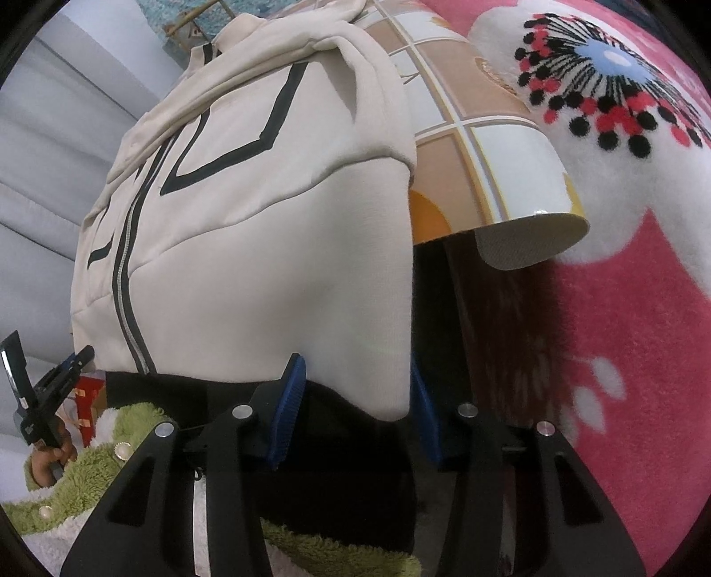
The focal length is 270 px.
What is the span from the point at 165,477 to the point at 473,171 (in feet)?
0.414

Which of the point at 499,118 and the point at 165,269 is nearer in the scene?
the point at 499,118

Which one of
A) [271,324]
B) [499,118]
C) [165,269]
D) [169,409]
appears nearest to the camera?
[499,118]

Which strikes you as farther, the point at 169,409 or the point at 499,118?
the point at 169,409

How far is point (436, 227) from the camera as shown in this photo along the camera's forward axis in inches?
3.19

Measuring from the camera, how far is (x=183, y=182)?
167 mm

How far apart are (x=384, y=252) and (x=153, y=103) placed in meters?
2.141

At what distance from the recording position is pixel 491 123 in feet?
0.257

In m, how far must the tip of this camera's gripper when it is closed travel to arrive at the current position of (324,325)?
0.037

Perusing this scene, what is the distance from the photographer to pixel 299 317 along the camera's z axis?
0.111 m

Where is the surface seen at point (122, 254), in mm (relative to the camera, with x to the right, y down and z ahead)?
(-211, -37, 187)

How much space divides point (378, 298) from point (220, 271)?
0.083m

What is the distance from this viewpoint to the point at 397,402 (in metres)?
0.090

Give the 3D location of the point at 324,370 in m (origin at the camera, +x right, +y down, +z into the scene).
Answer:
(-0.011, 0.031, 0.109)

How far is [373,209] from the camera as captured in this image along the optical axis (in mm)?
84

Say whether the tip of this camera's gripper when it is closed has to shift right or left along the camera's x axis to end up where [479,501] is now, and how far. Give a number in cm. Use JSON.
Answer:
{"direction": "right", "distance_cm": 2.7}

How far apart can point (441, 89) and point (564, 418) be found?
157 mm

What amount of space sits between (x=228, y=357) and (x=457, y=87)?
177 millimetres

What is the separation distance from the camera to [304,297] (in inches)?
4.20

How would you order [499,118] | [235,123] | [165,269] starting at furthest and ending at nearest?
1. [235,123]
2. [165,269]
3. [499,118]

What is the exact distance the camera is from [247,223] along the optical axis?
0.118m

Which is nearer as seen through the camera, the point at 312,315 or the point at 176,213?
the point at 312,315

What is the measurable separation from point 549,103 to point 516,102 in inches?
1.17

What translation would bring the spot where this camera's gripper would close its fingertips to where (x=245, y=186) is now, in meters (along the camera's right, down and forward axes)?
(-0.059, -0.095, 0.005)

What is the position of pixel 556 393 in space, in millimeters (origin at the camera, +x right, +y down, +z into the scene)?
(94, 45, 94)

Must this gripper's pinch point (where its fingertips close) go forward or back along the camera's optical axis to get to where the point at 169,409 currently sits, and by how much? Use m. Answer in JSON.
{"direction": "forward", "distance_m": 0.077}

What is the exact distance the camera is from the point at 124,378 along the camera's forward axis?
0.221 m
